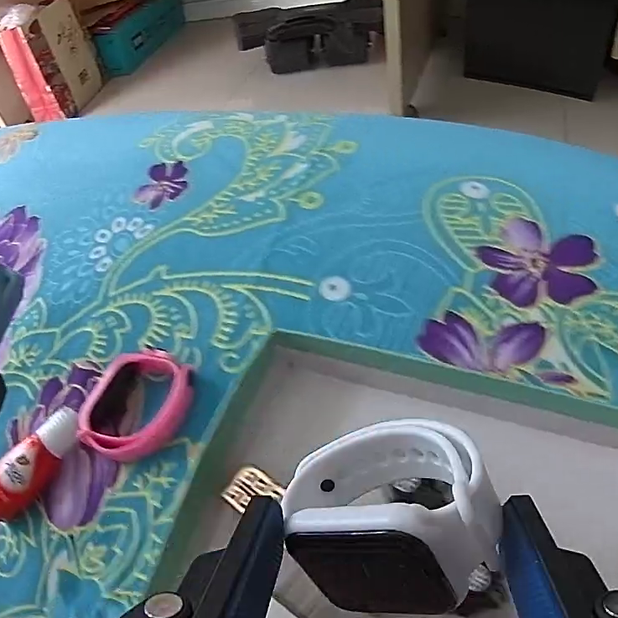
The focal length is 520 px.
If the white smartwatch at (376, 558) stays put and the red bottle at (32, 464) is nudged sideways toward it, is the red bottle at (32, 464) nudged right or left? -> right
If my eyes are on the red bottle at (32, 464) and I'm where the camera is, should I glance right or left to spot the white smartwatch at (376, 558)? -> right
